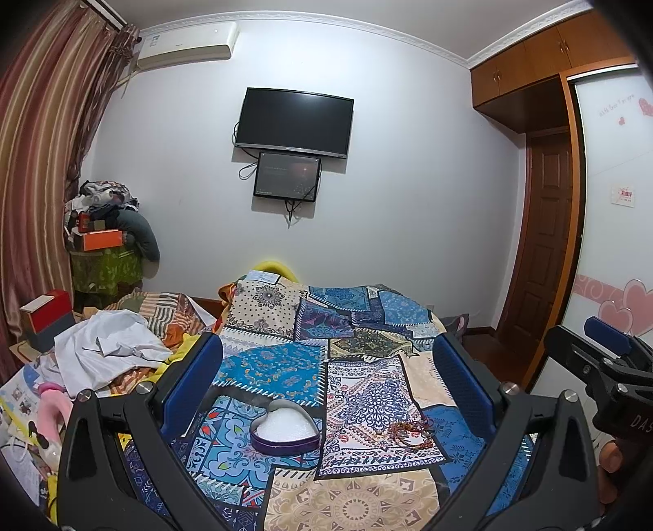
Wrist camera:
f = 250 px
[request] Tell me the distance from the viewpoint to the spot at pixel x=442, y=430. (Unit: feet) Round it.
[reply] About 1 foot.
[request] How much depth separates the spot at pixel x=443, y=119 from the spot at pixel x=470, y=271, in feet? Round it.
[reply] About 1 foot.
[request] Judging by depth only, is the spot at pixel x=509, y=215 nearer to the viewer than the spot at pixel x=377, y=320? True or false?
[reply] False.
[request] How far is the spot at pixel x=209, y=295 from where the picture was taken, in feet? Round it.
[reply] About 5 feet.
